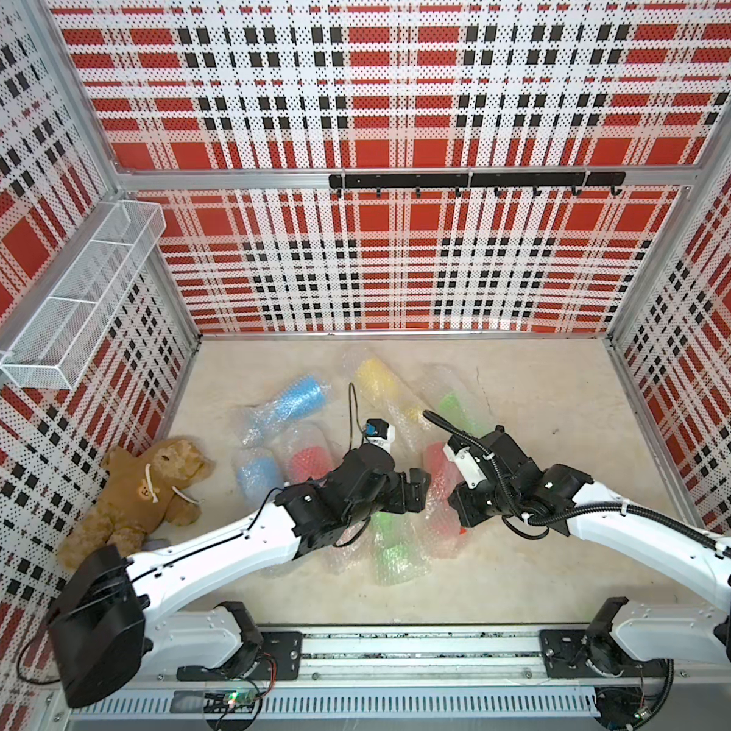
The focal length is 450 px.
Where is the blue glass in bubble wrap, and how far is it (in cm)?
(305, 393), 101.0 cm
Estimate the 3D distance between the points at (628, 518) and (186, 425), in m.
0.944
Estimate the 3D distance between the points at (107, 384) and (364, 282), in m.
0.627
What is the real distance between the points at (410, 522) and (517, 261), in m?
0.684
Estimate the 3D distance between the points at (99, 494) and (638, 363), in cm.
129.0
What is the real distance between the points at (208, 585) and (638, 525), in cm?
47.8
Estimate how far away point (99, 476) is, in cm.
88.0
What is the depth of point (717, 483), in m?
0.909
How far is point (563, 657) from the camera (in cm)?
74.0
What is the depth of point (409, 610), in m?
0.804
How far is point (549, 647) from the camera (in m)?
0.751
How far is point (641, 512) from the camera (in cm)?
51.4
